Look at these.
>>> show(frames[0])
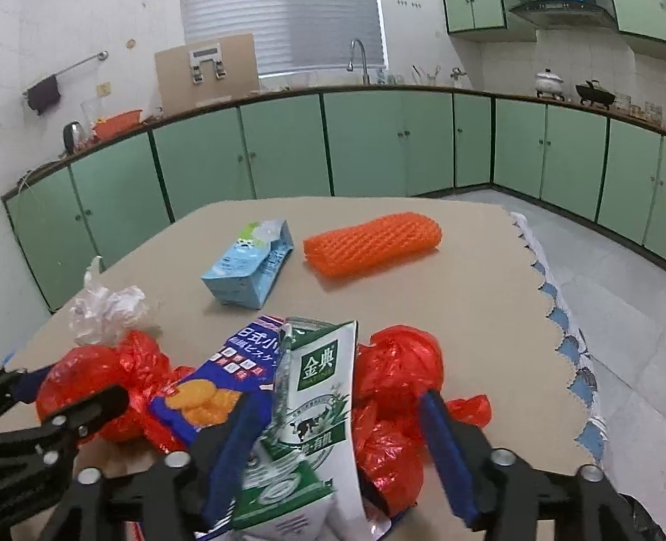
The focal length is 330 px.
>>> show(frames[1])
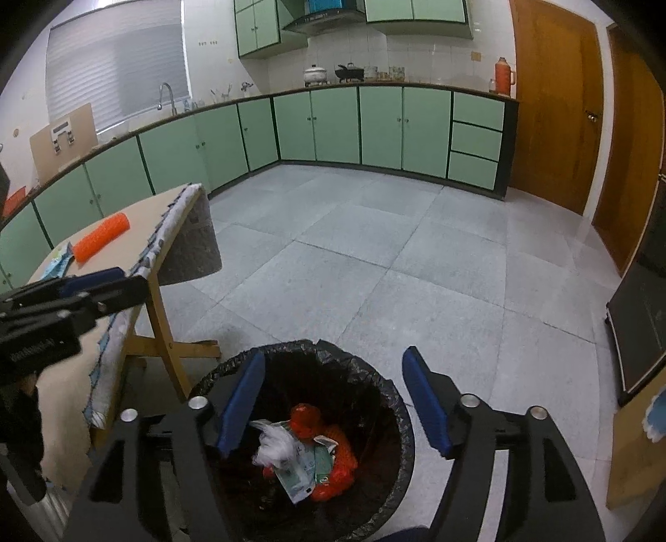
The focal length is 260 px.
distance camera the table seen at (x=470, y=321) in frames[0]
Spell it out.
Twenty-two centimetres
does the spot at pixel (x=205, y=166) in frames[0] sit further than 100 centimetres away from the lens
Yes
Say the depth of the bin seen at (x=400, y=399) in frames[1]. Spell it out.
Thirty-one centimetres
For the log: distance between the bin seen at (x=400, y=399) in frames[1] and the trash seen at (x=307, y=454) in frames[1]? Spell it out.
Twenty-six centimetres
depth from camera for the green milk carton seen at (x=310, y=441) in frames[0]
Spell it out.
Ten centimetres
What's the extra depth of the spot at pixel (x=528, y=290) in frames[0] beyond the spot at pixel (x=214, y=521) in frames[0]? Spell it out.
Eighteen centimetres
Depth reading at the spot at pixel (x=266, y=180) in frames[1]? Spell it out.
Two hundred one centimetres
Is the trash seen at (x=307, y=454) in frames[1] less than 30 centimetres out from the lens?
No
